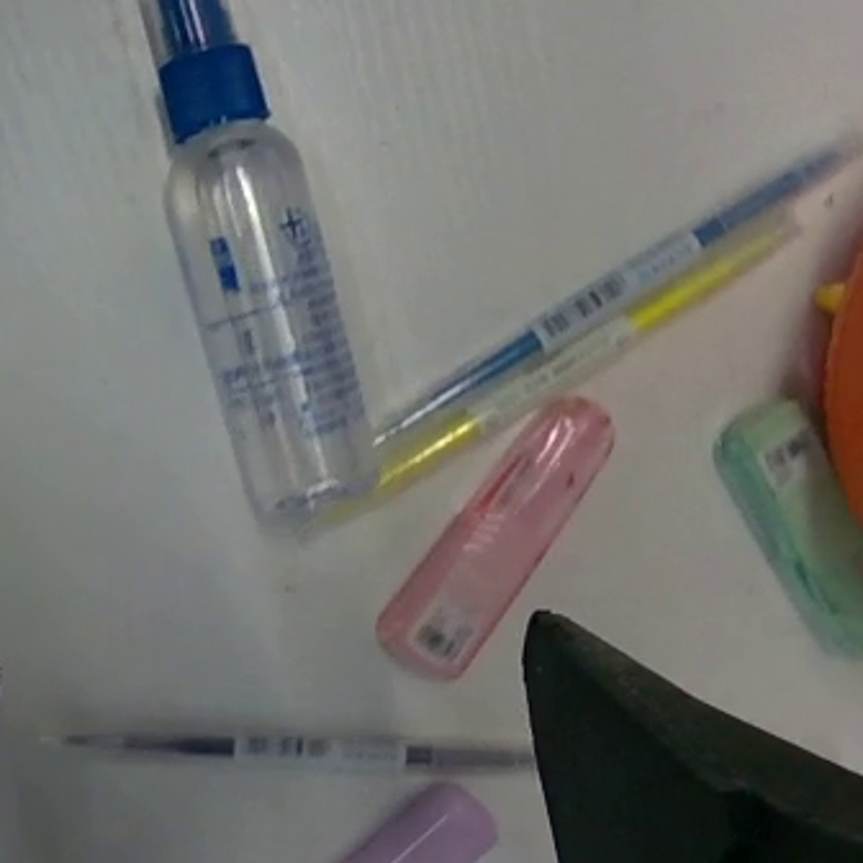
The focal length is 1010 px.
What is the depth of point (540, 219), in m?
0.258
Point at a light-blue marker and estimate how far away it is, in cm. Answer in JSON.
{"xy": [635, 281], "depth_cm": 26.1}
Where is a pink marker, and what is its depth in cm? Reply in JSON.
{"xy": [440, 833], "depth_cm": 28.1}
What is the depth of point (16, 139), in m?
0.238
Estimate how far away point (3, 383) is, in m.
0.251
